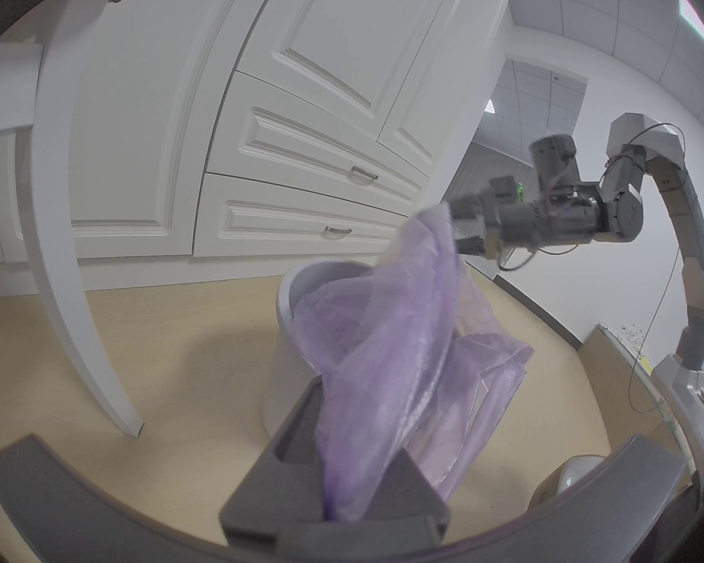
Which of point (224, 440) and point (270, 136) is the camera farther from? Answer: point (270, 136)
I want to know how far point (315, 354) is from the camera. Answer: about 139mm
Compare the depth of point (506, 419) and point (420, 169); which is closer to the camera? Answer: point (506, 419)
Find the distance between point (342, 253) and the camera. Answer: about 763mm
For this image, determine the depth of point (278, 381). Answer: about 195mm
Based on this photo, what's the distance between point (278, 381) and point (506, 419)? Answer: about 661mm
